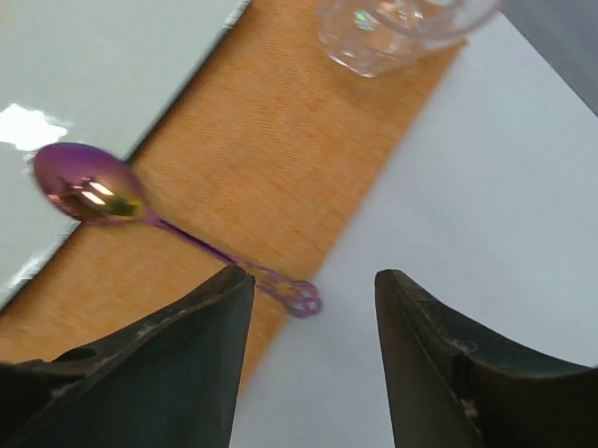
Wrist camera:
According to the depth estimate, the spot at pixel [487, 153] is 302 mm from the camera.
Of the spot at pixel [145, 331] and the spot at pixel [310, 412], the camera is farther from the spot at pixel [310, 412].
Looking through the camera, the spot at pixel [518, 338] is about 308 mm away.
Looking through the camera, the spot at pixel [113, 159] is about 219 mm away.
